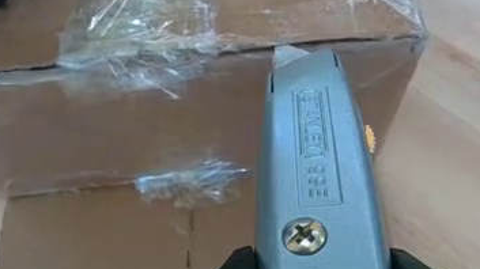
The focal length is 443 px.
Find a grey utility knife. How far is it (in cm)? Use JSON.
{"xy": [313, 224], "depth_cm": 9.3}
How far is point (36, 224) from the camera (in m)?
0.238
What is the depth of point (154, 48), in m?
0.159
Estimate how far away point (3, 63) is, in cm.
16.0
